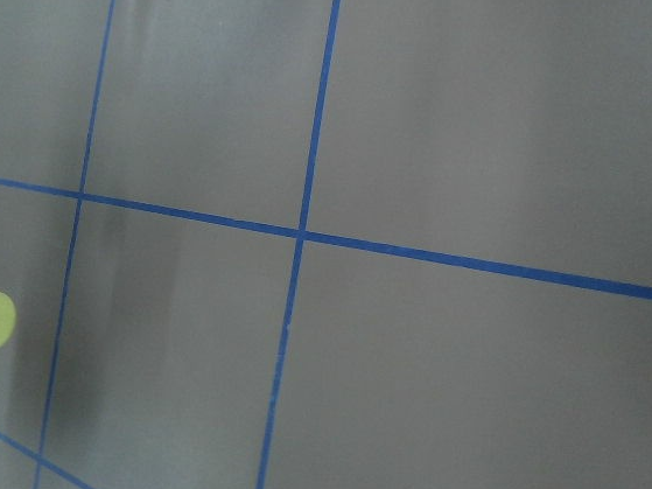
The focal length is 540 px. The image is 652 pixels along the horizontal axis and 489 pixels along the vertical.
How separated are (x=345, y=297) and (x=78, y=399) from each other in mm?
453

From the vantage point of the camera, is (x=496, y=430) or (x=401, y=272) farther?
(x=401, y=272)

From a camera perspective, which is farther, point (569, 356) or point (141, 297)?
point (141, 297)

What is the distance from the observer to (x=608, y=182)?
44.5cm

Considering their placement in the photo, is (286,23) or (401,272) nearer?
(401,272)

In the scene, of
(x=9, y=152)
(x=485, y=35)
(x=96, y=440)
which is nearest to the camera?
(x=485, y=35)

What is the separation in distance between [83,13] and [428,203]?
0.65 m

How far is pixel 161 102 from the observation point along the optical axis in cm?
72.9

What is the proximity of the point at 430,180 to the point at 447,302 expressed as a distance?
12.0 cm

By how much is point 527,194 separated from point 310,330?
0.859ft

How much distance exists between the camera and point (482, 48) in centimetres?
51.1

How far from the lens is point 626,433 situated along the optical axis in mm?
424

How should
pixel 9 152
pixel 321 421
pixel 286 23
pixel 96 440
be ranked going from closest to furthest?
pixel 321 421
pixel 286 23
pixel 96 440
pixel 9 152

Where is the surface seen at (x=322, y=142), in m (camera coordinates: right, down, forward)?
(-0.004, -0.112, 0.593)

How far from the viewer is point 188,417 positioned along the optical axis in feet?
2.17

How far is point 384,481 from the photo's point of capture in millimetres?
525

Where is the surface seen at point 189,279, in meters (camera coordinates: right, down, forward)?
(-0.170, 0.044, 0.677)

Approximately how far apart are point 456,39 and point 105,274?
21.68 inches

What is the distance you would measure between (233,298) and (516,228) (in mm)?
331

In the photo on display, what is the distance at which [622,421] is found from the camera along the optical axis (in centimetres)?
42.6

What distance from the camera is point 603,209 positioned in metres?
0.45

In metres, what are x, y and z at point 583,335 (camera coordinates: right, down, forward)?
(0.216, 0.076, 0.446)

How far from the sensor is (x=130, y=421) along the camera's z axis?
0.71 meters
